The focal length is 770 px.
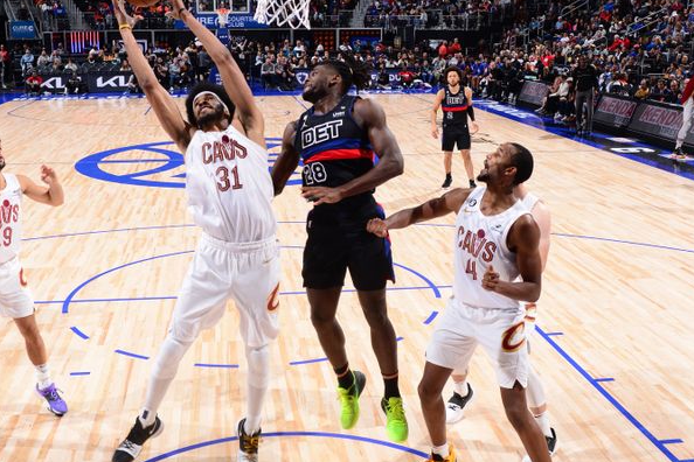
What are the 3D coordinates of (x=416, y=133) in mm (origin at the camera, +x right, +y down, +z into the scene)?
(1522, -2143, 16896)

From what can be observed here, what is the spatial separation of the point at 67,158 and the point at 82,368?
927 centimetres

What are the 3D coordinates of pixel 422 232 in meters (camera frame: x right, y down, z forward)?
(0.89, 0.02, 9.22)

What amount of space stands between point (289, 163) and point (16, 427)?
92.9 inches

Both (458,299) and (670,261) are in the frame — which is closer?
(458,299)

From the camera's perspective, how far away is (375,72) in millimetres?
27915

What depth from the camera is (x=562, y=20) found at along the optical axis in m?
28.0

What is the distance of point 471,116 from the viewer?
1095 cm

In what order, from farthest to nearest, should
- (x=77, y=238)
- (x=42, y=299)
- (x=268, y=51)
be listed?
1. (x=268, y=51)
2. (x=77, y=238)
3. (x=42, y=299)

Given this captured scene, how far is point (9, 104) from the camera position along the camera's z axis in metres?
22.6

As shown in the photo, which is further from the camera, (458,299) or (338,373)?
(338,373)

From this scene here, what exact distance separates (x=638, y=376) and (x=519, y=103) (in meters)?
17.7

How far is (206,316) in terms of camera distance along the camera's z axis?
3.96m

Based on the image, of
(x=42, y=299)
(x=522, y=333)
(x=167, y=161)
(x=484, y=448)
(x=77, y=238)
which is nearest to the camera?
(x=522, y=333)

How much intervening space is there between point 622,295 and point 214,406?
158 inches

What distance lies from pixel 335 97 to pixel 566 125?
14.6m

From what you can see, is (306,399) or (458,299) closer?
(458,299)

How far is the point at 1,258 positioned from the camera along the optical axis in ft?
15.0

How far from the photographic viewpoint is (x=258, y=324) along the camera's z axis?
13.1 ft

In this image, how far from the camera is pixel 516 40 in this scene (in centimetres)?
2893

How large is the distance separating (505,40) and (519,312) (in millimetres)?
27404

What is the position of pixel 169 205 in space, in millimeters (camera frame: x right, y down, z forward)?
(-2416, -342, 10409)

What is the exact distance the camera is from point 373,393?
17.1 feet
